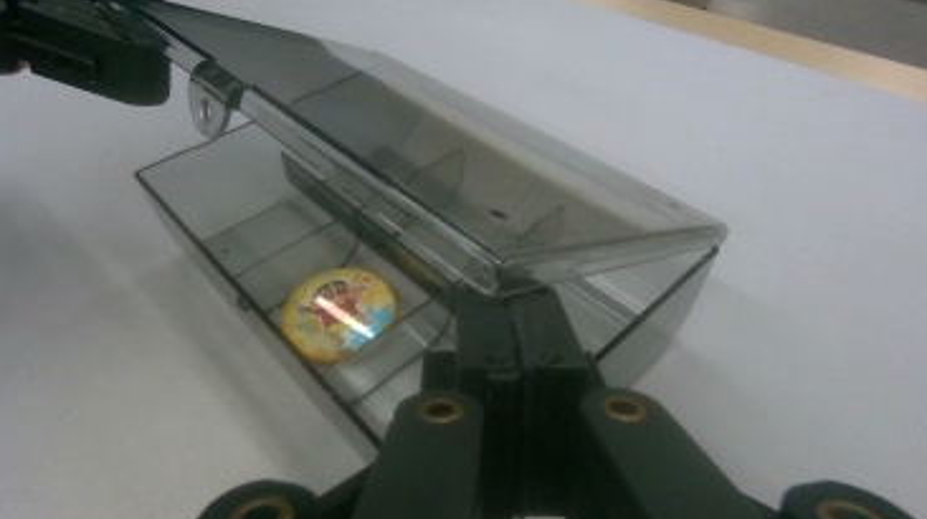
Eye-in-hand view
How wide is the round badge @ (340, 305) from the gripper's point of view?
4.1 cm

